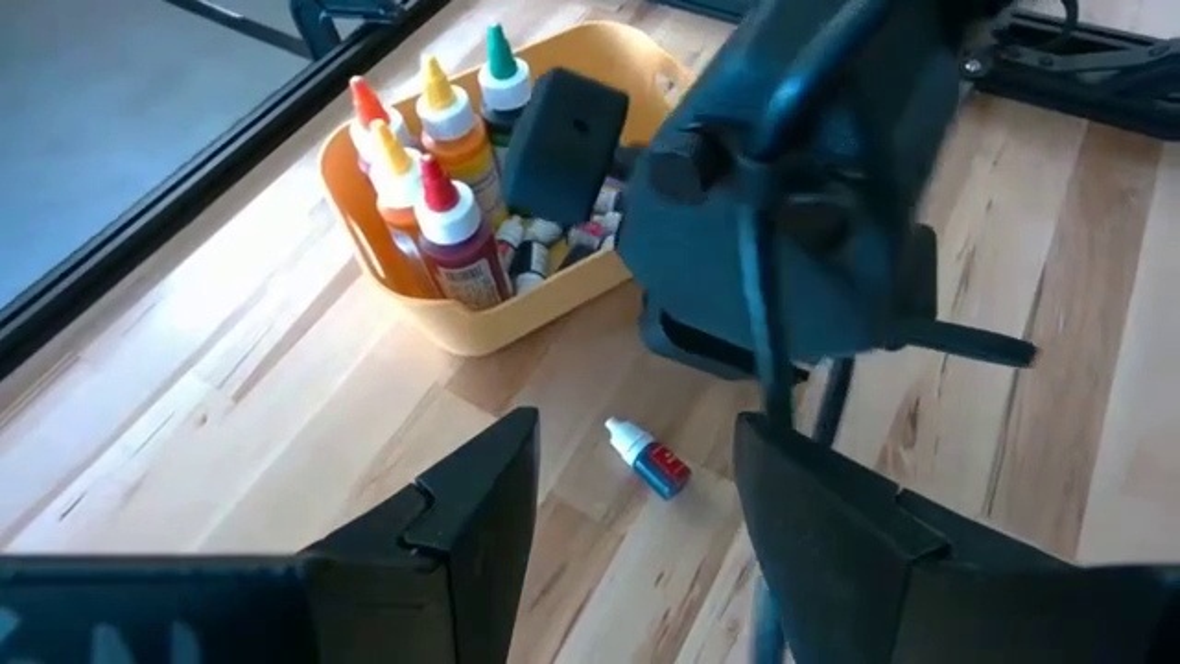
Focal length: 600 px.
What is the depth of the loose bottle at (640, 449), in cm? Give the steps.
Physical size ≈ 4.9 cm
Opposite edges: (610, 419), (681, 489)
Apparent size = sqrt((681 - 610)^2 + (489 - 419)^2) = 100 px
Distance from the camera = focal length * physical size / apparent size = 600 * 4.9 / 100 = 29.4 cm
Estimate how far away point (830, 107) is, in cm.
10.5
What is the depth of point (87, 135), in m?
2.027
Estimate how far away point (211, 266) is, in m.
0.399
